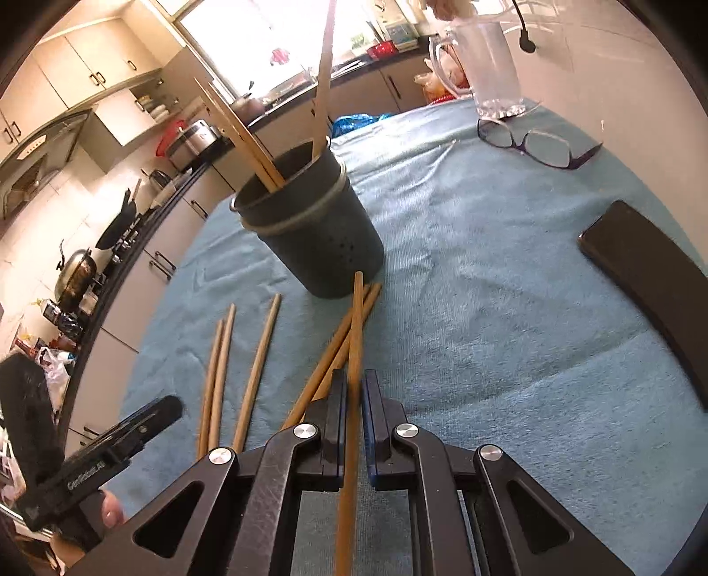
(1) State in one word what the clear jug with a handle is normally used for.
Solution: Pouring
(2) Is the camera closer to point <230, 229> than to point <411, 375>? Yes or no?
Solution: No
(3) Which of point <245, 323> or point <339, 141> is the shorter distance from the camera?
Solution: Point <245, 323>
(4) which is nearer, the loose wooden chopsticks at <256, 367> or the dark grey round utensil holder at <319, 239>
Solution: The dark grey round utensil holder
(5) Relative to the camera, is point <252, 172> farther off than point <527, 356>? Yes or no?
Solution: Yes
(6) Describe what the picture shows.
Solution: A gripper holds a wooden chopstick over a blue-covered table with more chopsticks, a dark holder, glasses and a clear jug, with a kitchen in the background.
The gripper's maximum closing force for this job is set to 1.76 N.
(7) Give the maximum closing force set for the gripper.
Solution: 1.76 N
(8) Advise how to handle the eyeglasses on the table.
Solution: Lift them gently by the frame and avoid touching or pressing on the lenses.
